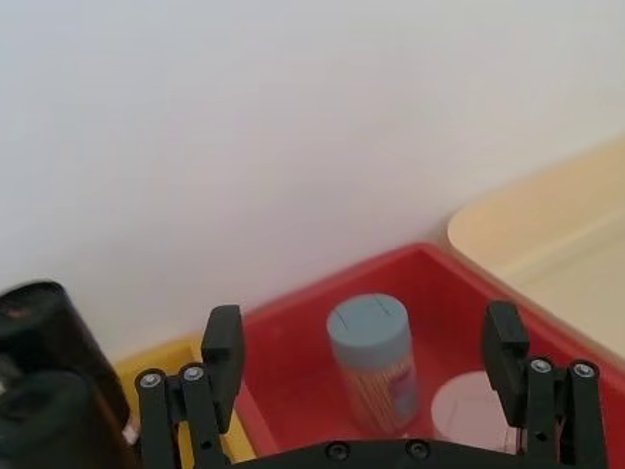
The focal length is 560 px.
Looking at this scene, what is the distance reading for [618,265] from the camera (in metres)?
0.48

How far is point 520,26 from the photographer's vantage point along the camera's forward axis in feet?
1.42

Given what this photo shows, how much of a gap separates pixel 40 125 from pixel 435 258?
272 mm

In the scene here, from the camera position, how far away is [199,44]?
33.3 cm

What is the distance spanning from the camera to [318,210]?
0.40m

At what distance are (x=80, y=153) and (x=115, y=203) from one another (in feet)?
0.11

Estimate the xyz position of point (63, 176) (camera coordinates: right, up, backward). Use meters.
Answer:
(-0.137, 0.031, -0.317)

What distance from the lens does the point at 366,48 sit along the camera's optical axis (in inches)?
15.03

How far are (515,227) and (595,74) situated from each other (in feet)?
0.49

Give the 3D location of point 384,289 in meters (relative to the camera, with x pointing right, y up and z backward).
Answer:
(0.057, -0.043, -0.431)

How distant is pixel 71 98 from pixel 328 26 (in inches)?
6.35

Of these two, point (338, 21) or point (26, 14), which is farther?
point (338, 21)

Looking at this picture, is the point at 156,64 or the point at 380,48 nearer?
the point at 156,64

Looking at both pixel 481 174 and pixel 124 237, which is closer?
pixel 124 237

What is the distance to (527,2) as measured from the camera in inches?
16.83

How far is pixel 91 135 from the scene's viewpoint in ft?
1.04

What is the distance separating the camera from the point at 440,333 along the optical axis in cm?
43.3

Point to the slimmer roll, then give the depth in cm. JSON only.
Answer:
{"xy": [38, 336], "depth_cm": 26.4}
